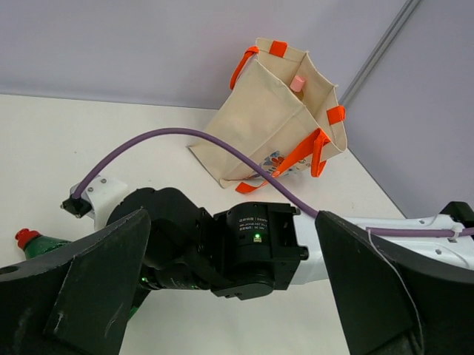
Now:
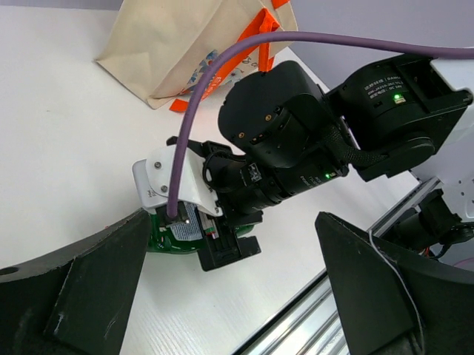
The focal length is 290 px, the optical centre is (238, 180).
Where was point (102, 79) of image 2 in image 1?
[190, 160]
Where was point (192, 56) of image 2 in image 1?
[260, 153]
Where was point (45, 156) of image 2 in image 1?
hidden
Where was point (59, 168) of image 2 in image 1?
hidden
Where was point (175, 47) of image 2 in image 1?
[248, 146]
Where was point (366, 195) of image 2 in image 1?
hidden
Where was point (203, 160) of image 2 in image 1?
hidden
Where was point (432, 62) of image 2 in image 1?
moved
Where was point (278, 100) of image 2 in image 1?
moved
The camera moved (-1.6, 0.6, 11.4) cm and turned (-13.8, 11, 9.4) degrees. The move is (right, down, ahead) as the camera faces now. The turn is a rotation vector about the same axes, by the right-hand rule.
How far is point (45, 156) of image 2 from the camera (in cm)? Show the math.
Same point in image 1: hidden, so can't triangulate
Depth by eye ≈ 39.4 cm
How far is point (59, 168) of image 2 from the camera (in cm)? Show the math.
Same point in image 1: hidden, so can't triangulate
Depth by eye ≈ 39.1 cm
